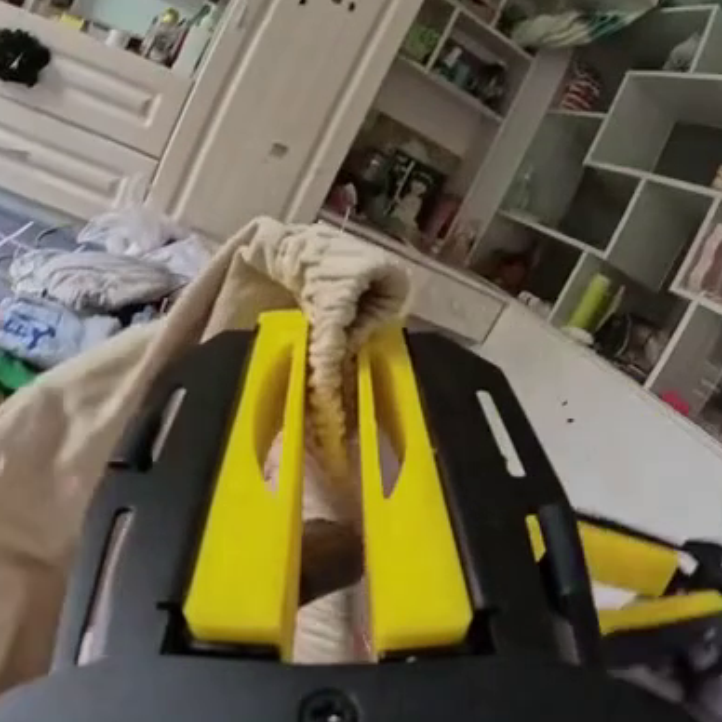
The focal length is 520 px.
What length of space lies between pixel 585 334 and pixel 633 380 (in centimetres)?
36.4

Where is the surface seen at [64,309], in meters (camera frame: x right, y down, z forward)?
(-0.721, -0.113, 1.148)

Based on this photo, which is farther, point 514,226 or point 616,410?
point 514,226

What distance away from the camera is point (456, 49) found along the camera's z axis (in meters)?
2.196

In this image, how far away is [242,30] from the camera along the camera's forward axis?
58.44 inches

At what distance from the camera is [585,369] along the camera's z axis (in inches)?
73.51

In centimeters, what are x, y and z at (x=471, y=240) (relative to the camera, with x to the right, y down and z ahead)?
(56.6, -60.0, 257.9)

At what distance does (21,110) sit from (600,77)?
261.4 cm

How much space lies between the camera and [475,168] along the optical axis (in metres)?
2.509

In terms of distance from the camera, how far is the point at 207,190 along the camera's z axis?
169.6 cm

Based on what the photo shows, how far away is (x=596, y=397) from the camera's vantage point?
5.871ft

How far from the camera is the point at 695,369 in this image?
1633mm

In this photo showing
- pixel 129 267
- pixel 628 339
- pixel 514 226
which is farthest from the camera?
pixel 514 226

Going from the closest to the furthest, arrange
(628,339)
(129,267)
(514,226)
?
(129,267), (628,339), (514,226)

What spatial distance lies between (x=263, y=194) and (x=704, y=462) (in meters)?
1.680

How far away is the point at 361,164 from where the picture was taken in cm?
228.5

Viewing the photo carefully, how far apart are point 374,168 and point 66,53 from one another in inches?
56.33

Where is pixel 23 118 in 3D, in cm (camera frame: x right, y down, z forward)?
(-111.9, -78.4, 139.1)

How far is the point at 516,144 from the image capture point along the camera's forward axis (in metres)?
2.465

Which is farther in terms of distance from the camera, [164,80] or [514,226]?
[514,226]

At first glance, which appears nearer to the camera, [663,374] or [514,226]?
[663,374]

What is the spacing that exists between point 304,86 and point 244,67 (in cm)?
21.5

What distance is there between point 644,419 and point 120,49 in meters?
2.106
